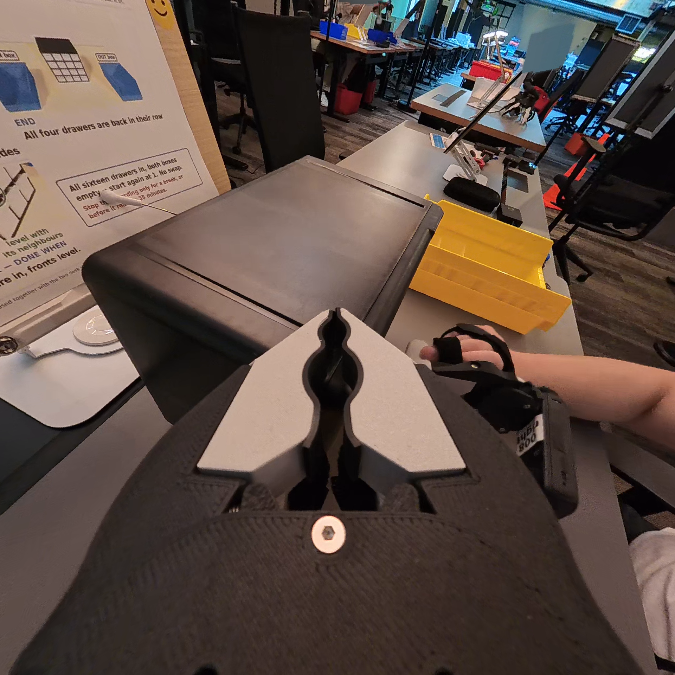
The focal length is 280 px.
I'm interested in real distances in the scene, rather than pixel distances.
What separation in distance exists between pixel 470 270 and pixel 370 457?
48.4 centimetres

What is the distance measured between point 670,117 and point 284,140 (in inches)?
66.38

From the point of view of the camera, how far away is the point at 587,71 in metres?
1.904

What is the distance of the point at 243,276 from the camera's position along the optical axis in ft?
0.539

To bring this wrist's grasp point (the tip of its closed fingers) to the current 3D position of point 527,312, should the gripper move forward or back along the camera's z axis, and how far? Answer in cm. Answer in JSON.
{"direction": "forward", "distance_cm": 34.2}

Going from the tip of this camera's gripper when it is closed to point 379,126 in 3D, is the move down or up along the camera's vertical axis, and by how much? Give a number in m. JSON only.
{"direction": "up", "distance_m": 2.946}

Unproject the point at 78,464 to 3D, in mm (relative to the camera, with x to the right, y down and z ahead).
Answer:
(-244, 120, 267)

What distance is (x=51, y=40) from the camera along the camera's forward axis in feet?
0.622

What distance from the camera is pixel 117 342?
347mm

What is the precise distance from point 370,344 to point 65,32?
305 mm

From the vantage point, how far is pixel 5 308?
0.190 meters

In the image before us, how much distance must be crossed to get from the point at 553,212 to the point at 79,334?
3.995 metres

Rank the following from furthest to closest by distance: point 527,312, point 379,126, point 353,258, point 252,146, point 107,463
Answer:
1. point 379,126
2. point 252,146
3. point 527,312
4. point 107,463
5. point 353,258

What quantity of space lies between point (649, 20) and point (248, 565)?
7.803 meters

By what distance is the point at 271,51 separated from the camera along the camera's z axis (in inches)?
30.59

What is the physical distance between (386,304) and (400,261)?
0.170 ft

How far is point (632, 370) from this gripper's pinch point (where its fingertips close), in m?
0.487

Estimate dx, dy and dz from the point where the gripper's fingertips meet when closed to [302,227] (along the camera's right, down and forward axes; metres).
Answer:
(-0.025, -0.068, 0.058)

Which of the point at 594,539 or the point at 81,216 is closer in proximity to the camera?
the point at 81,216

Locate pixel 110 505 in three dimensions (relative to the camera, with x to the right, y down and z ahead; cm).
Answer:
(-20.3, 15.0, 25.3)

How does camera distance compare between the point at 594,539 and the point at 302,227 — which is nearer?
the point at 302,227

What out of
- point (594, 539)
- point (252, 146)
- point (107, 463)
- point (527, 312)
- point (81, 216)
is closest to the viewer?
point (81, 216)

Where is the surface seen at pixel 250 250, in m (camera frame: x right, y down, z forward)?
(-0.056, -0.056, 0.182)

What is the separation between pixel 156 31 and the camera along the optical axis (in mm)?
246

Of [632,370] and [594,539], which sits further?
[632,370]

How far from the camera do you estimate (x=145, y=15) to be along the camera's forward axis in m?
0.235

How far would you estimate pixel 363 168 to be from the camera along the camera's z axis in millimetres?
999
